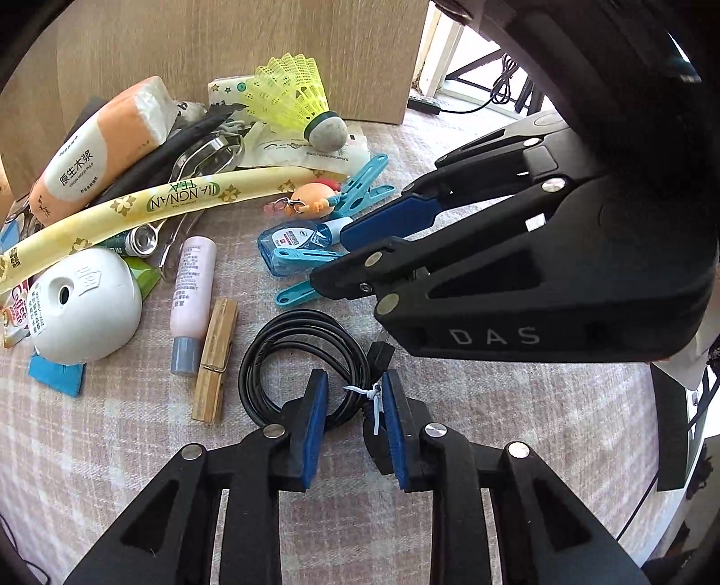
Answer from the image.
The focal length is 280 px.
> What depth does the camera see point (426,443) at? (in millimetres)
Its depth is about 72 mm.
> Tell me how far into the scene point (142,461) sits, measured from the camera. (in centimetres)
Roughly 9.0 cm.
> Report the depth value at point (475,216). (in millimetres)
About 64 mm.
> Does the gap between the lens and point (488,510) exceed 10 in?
Nope.
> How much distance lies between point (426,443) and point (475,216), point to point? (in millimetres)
About 65 mm apart.
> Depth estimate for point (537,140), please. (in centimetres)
Maybe 6.8 cm.
